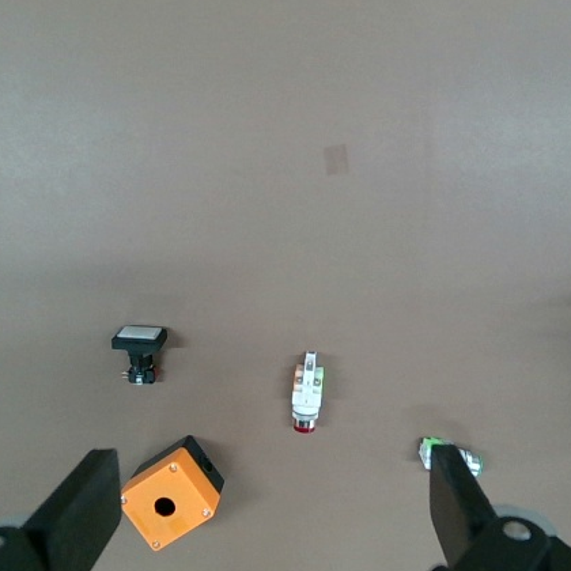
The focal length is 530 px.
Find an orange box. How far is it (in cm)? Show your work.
Pixel: (170, 494)
Edges: (150, 462), (196, 528)
Span in the image = √((196 - 150)² + (528 - 462)²) = 80 px
True span ≈ 8.2 cm
Distance from the camera = focal length × true span / span in the image = 530 × 8.2 / 80 = 54.3 cm
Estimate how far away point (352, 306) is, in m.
0.570
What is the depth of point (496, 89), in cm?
53.8
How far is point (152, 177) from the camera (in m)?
0.556
